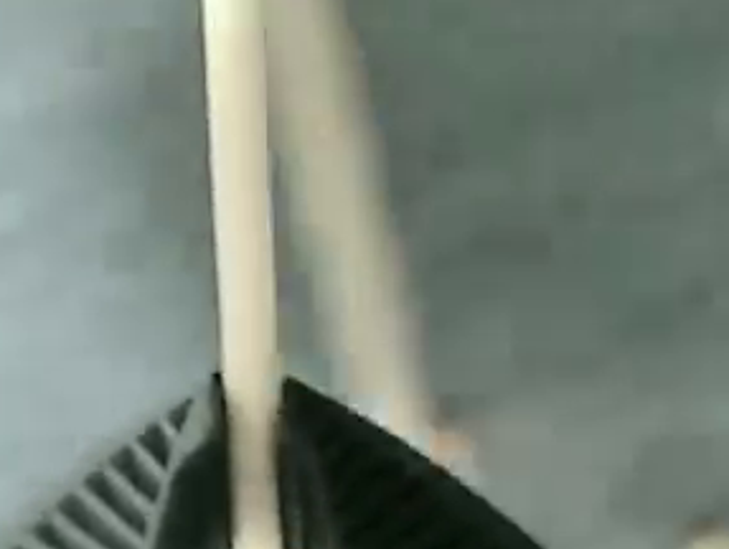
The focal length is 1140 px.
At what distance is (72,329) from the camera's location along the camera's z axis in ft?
0.465

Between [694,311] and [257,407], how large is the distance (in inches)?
1.95

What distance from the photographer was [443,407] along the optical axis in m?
0.135

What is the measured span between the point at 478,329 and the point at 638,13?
0.128 ft

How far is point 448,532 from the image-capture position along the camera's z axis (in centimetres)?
10.3

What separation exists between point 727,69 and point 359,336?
5.0 cm

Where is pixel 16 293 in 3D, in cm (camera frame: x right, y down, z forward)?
(-4.3, 0.2, 14.2)

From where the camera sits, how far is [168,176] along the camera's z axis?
13.6cm

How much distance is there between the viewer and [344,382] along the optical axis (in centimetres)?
13.7

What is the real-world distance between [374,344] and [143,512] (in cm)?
4.0

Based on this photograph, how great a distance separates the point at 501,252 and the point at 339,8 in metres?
0.033

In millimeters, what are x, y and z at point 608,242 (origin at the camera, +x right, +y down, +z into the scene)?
(27, -4, 128)

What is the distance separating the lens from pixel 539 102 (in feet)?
0.417

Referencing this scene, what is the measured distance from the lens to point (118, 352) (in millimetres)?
141

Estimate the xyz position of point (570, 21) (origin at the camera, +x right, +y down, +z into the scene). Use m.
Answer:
(0.022, -0.027, 0.125)

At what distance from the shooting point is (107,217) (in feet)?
0.454

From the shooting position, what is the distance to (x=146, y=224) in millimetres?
138
